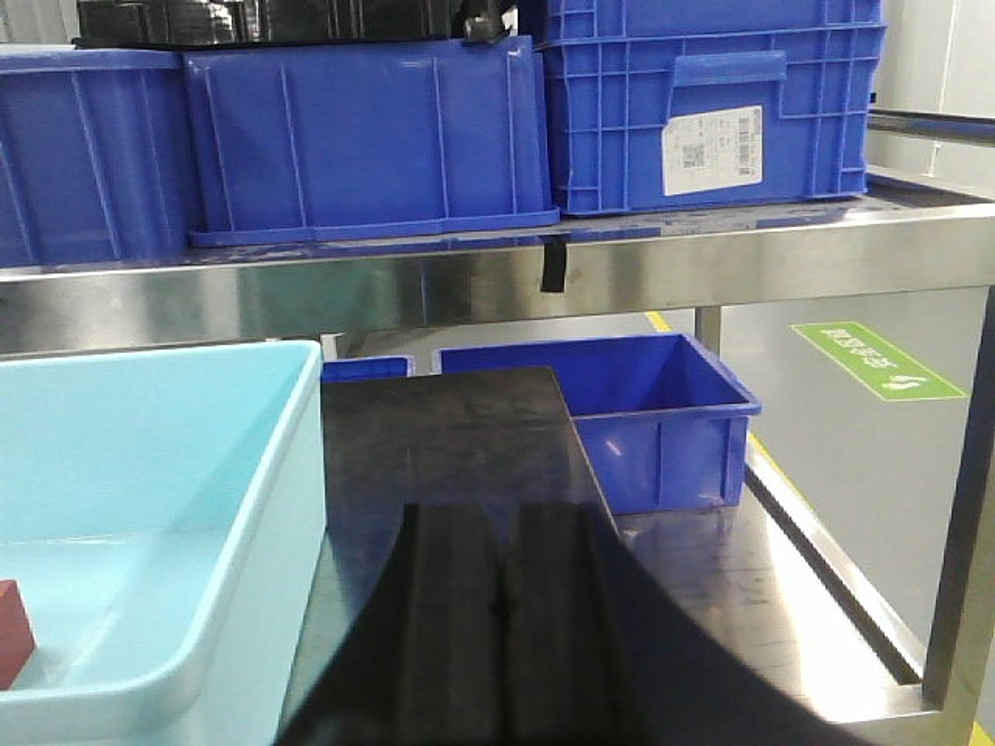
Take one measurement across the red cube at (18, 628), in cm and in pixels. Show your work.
Actual size ≈ 3.7 cm
Edges: (18, 589), (18, 676)
Apparent size = 676 - 589 = 87 px
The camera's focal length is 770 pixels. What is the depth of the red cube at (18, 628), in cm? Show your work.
Distance = focal length × actual size / apparent size = 770 × 3.7 / 87 = 32.7 cm
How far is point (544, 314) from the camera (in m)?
0.61
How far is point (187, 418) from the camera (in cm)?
40.1
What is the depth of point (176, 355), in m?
0.39
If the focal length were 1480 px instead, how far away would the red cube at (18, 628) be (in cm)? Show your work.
Distance = focal length × actual size / apparent size = 1480 × 3.7 / 87 = 62.9 cm
